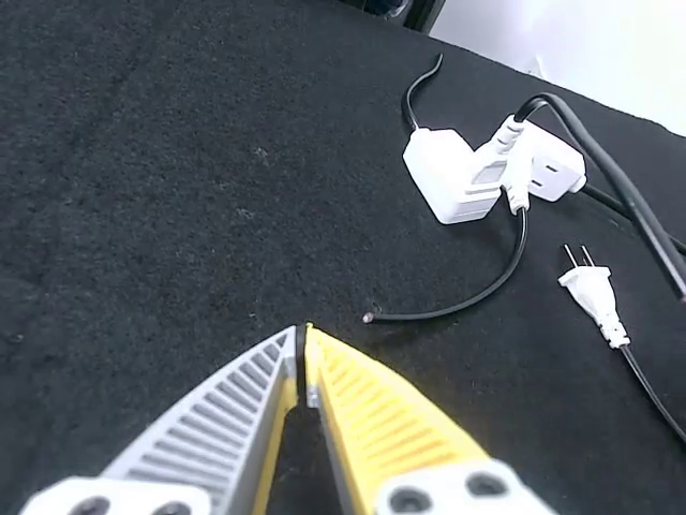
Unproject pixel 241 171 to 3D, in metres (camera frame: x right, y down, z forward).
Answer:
(-0.040, -0.036, 0.214)

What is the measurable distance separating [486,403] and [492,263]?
72 millimetres

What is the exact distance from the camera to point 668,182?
0.35 metres

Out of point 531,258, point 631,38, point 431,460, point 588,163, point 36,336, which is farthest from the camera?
point 631,38

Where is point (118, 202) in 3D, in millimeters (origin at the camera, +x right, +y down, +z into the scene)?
(-80, -19, 184)

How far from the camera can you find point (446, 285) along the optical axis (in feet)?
0.70

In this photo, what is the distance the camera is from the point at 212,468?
8.5 cm

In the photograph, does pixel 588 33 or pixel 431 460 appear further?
pixel 588 33

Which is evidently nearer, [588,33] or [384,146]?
[384,146]

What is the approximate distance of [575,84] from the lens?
132.2 centimetres

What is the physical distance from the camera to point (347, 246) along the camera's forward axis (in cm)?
20.8

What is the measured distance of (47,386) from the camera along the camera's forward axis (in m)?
0.14

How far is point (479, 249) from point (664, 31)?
45.38 inches

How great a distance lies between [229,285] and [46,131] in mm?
97

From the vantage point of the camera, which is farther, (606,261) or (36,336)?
(606,261)

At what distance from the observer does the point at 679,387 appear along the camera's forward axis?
0.22 metres

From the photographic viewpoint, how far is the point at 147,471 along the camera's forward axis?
0.08m

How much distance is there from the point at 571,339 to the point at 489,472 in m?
0.16

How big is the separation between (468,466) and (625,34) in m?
1.40

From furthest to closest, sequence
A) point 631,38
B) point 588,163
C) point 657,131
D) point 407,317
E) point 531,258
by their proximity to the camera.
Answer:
point 631,38 > point 657,131 > point 588,163 > point 531,258 > point 407,317

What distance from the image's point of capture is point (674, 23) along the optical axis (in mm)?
1029

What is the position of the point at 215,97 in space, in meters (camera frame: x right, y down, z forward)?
(-0.057, -0.076, 0.239)

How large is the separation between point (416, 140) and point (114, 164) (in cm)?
14.2
